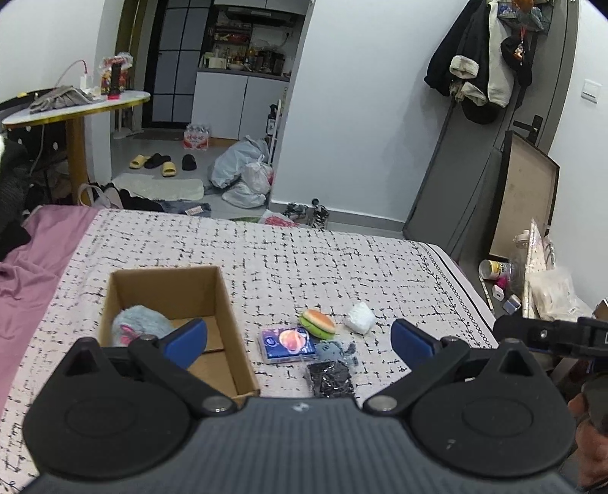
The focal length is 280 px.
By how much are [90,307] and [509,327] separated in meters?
0.508

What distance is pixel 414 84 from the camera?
126.1 centimetres

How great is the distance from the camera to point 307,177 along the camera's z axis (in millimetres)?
1571

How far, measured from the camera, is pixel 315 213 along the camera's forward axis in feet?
5.066

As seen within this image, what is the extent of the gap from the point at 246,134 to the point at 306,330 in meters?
2.466

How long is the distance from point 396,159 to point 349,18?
0.861 meters

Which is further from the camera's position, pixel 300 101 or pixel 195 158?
pixel 195 158

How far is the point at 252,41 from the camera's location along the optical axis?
225.3 centimetres

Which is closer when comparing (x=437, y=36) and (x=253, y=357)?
(x=253, y=357)

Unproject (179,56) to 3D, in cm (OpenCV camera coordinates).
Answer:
(-127.7, -211.1, 227.5)

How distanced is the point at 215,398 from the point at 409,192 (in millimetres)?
1826

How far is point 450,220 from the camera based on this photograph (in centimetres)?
137.9

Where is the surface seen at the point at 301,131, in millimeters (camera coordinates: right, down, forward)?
(10, -650, 1407)

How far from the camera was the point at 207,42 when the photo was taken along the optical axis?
86.86 inches

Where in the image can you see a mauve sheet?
(27,262)

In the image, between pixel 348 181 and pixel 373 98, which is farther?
pixel 348 181

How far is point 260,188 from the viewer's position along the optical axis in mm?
1594

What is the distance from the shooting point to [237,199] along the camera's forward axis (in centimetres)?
161.0
